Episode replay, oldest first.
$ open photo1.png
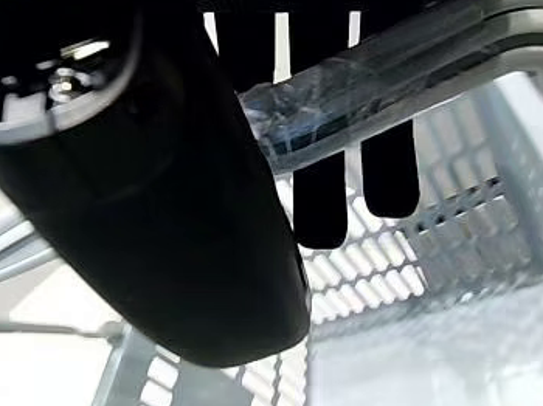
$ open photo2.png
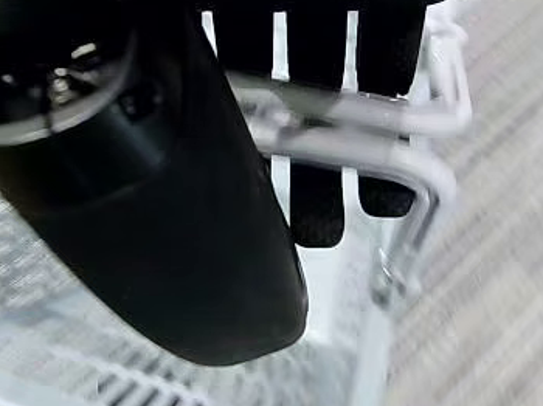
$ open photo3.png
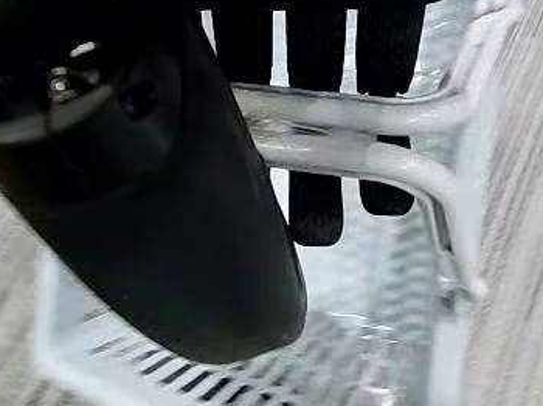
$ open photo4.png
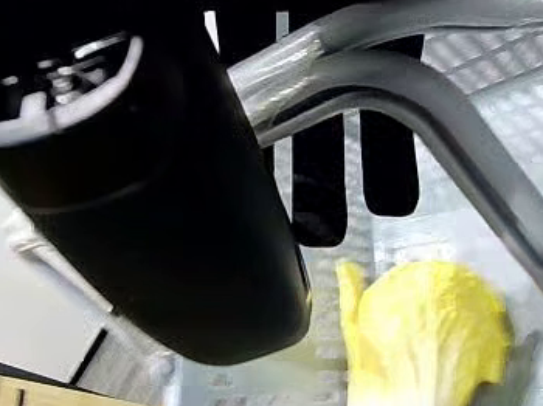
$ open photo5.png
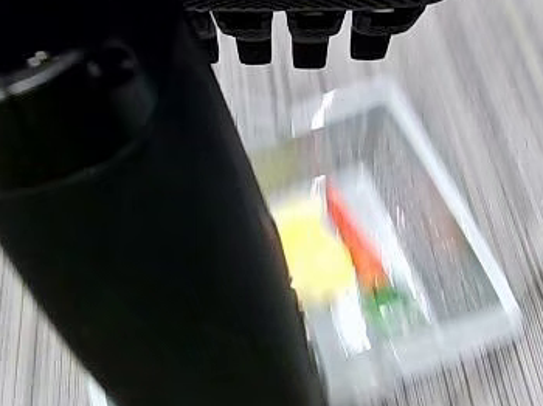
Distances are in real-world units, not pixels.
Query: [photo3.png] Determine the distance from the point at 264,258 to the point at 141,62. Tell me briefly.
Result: The distance is about 4.3 centimeters.
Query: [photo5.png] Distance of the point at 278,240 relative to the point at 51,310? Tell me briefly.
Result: Best guess: 4.3 centimeters.
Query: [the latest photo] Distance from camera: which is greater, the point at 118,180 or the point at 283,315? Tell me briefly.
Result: The more distant is the point at 283,315.
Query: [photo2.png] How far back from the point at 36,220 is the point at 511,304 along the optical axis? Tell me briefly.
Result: That's about 53.0 centimeters.
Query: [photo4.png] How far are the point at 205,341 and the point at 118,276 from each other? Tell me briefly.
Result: About 2.6 centimeters, straight-line.
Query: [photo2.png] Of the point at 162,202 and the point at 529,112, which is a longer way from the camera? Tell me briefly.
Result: The point at 529,112 is the farther one.
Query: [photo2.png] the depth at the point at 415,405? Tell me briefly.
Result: Its depth is about 56.6 centimeters.
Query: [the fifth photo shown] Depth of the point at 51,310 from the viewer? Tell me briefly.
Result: About 7.6 centimeters.
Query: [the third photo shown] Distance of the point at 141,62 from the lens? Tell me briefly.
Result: Roughly 5.5 centimeters.
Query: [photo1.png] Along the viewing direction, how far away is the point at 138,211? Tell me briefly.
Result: Around 6.5 centimeters.
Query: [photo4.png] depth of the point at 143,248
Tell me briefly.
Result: The camera is 6.8 centimeters from the point at 143,248.
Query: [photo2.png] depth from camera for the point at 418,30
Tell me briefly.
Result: 10.0 centimeters, roughly.
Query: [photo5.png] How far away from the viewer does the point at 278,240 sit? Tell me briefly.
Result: It's about 9.9 centimeters away.
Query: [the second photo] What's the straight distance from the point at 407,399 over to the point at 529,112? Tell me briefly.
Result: They're about 46.1 centimeters apart.
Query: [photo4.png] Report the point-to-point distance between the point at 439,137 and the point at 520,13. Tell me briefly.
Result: Somewhere around 5.1 centimeters.
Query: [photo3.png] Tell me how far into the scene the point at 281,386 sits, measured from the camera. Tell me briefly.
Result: I'd estimate 37.5 centimeters.
